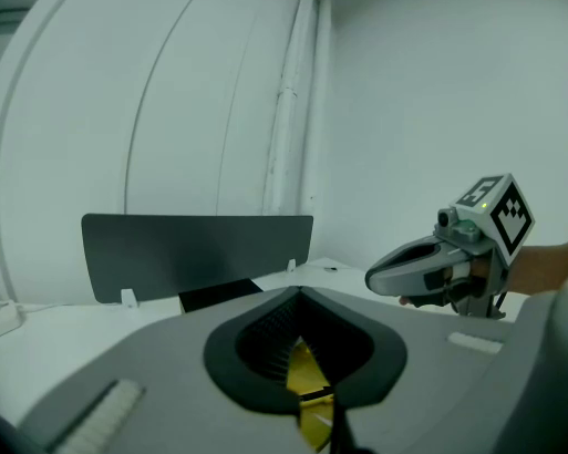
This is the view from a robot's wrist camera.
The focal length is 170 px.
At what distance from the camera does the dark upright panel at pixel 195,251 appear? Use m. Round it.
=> roughly 0.47 m
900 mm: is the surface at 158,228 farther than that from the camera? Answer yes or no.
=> no
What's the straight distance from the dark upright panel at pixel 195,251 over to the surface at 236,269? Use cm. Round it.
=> roughly 16 cm
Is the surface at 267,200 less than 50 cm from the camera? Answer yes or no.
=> no
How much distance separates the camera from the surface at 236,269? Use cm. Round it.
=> roughly 58 cm
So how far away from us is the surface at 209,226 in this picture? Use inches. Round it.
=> roughly 19 in
